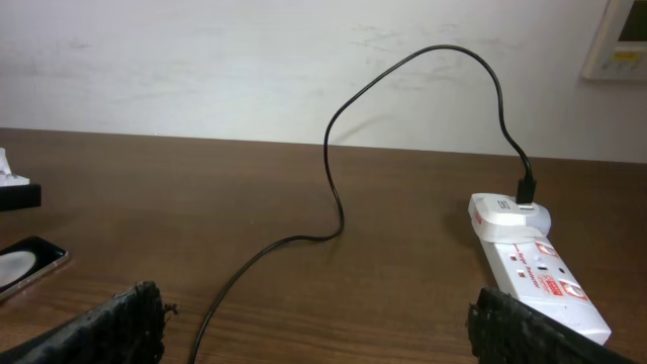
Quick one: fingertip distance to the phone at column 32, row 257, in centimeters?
Close to 40.6 cm.
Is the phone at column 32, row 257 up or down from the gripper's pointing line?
Move the gripper down.
